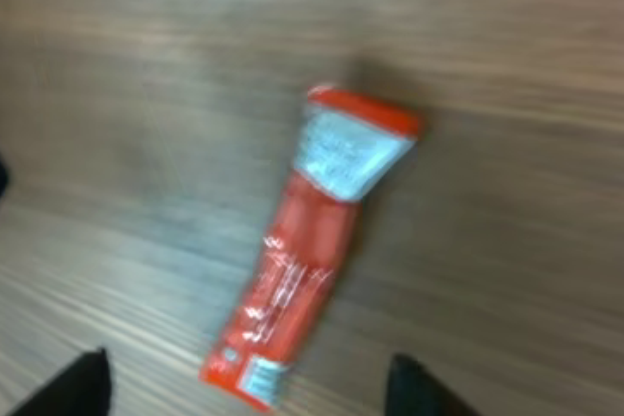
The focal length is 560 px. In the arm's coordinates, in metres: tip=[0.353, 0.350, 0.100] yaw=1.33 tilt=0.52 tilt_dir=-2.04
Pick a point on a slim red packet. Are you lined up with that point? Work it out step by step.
Slim red packet: at (361, 131)
Going straight down, the gripper lands at: (409, 190)
Error right in the image ≈ -0.013 m
Error up in the image ≈ 0.022 m
Image right, in the arm's axes = (cos(yaw), sin(yaw)) = (cos(1.33), sin(1.33)) = (0.238, 0.971)
Image up, in the arm's axes = (-sin(yaw), cos(yaw)) = (-0.971, 0.238)
Move = error right * image right + error up * image up = -0.013 * (0.238, 0.971) + 0.022 * (-0.971, 0.238) = (-0.024, -0.007) m
Goal = tip + move = (0.353, 0.350) + (-0.024, -0.007) = (0.329, 0.343) m
Distance to move = sqrt((-0.024)^2 + (-0.007)^2) = 0.025 m
Lined up (within 0.02 m)? 0.025 >= 0.02, so no
